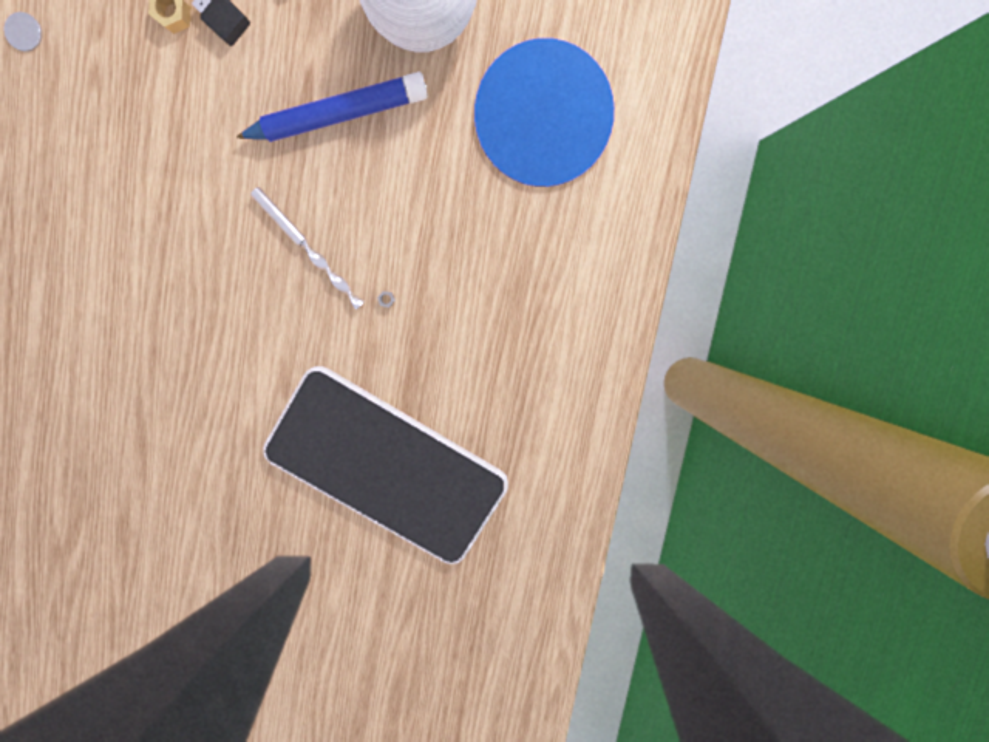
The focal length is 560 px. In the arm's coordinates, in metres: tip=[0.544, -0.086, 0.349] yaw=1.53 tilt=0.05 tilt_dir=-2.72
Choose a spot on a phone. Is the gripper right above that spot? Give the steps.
Phone: at (385, 466)
Spot straight below the gripper: (487, 372)
Gap right in the image ≈ -0.064 m
Gap up in the image ≈ -0.064 m
Image right, in the arm's axes = (cos(yaw), sin(yaw)) = (cos(1.53), sin(1.53)) = (0.041, 0.999)
Image up, in the arm's axes = (-sin(yaw), cos(yaw)) = (-0.999, 0.041)
Move = gap right × image right + gap up × image up = -0.064 × (0.041, 0.999) + (-0.064) × (-0.999, 0.041) = (0.061, -0.067) m
New position = tip + move = (0.544, -0.086) + (0.061, -0.067) = (0.605, -0.153) m
Distance to move = √(0.061² + (-0.067)²) = 0.091 m
Lined up (within 0.02 m)? 0.091 ≥ 0.02, so no
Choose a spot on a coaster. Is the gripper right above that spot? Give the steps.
Coaster: at (544, 112)
Spot straight below the gripper: (487, 372)
Gap right in the image ≈ 0.029 m
Gap up in the image ≈ 0.164 m
Image right, in the arm's axes = (cos(yaw), sin(yaw)) = (cos(1.53), sin(1.53)) = (0.041, 0.999)
Image up, in the arm's axes = (-sin(yaw), cos(yaw)) = (-0.999, 0.041)
Move = gap right × image right + gap up × image up = 0.029 × (0.041, 0.999) + 0.164 × (-0.999, 0.041) = (-0.163, 0.036) m
New position = tip + move = (0.544, -0.086) + (-0.163, 0.036) = (0.381, -0.050) m
Distance to move = √((-0.163)² + 0.036²) = 0.167 m
Lined up (within 0.02 m)? 0.167 ≥ 0.02, so no
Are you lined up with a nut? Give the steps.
Nut: at (382, 300)
Spot straight below the gripper: (487, 372)
Gap right in the image ≈ -0.070 m
Gap up in the image ≈ 0.045 m
Image right, in the arm's axes = (cos(yaw), sin(yaw)) = (cos(1.53), sin(1.53)) = (0.041, 0.999)
Image up, in the arm's axes = (-sin(yaw), cos(yaw)) = (-0.999, 0.041)
Move = gap right × image right + gap up × image up = -0.070 × (0.041, 0.999) + 0.045 × (-0.999, 0.041) = (-0.048, -0.068) m
New position = tip + move = (0.544, -0.086) + (-0.048, -0.068) = (0.496, -0.154) m
Distance to move = √((-0.048)² + (-0.068)²) = 0.083 m
Lined up (within 0.02 m)? 0.083 ≥ 0.02, so no
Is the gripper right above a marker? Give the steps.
Marker: at (337, 108)
Spot straight below the gripper: (487, 372)
Gap right in the image ≈ -0.095 m
Gap up in the image ≈ 0.158 m
Image right, in the arm's axes = (cos(yaw), sin(yaw)) = (cos(1.53), sin(1.53)) = (0.041, 0.999)
Image up, in the arm's axes = (-sin(yaw), cos(yaw)) = (-0.999, 0.041)
Move = gap right × image right + gap up × image up = -0.095 × (0.041, 0.999) + 0.158 × (-0.999, 0.041) = (-0.162, -0.088) m
New position = tip + move = (0.544, -0.086) + (-0.162, -0.088) = (0.382, -0.174) m
Distance to move = √((-0.162)² + (-0.088)²) = 0.184 m
Lined up (within 0.02 m)? 0.184 ≥ 0.02, so no
